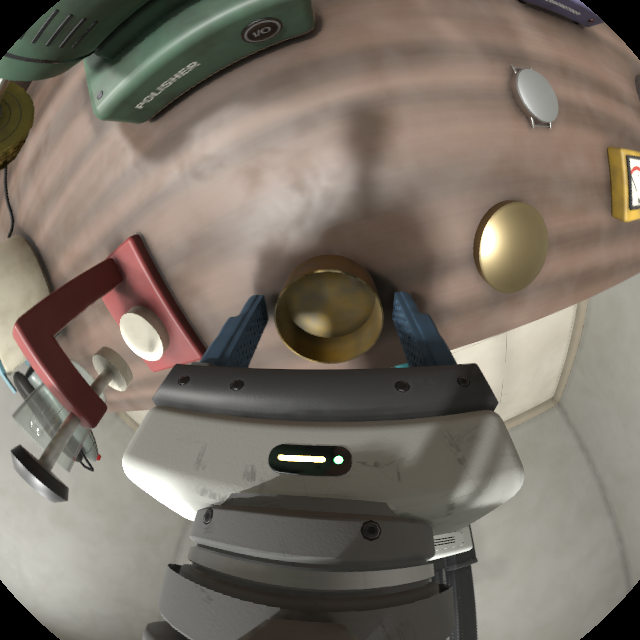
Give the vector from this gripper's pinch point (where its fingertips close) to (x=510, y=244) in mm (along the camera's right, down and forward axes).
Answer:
(124, -42, -34)

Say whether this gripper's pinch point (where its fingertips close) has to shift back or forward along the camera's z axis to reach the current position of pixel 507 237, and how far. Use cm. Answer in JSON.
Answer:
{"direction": "back", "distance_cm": 3.6}

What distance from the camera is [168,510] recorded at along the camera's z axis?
172.1 centimetres

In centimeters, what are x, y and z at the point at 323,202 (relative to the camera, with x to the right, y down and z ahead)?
(0.2, -7.1, 13.9)

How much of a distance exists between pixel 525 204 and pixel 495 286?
0.210 feet

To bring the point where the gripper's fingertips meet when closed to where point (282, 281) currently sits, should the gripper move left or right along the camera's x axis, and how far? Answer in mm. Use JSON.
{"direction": "left", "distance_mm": 32}

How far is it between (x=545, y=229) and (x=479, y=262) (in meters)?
0.066

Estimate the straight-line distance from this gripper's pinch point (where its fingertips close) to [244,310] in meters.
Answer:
0.055

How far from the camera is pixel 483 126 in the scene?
0.326 feet

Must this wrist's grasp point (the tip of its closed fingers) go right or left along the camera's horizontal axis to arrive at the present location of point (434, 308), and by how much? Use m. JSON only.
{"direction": "right", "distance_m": 0.079}

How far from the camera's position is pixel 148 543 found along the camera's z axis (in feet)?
4.193

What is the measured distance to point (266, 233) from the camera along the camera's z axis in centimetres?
15.1

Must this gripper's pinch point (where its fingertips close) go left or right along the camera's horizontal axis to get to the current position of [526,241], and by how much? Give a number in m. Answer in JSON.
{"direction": "right", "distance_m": 0.139}

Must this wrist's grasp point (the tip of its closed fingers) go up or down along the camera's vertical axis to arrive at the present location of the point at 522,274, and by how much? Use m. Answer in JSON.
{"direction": "up", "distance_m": 0.024}

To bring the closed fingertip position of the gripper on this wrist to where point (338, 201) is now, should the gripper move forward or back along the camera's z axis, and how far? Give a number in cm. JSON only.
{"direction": "back", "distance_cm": 2.6}

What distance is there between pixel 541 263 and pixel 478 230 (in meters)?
0.065

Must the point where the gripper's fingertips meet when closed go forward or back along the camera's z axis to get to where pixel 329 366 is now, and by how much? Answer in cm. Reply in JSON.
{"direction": "forward", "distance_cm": 4.3}

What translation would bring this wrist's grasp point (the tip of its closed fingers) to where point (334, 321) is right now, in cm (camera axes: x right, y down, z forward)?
(0.4, 1.0, 1.8)

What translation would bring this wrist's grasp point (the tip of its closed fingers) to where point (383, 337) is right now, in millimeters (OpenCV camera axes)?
(43, 23, 24)

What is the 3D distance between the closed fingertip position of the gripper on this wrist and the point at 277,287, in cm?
3.9
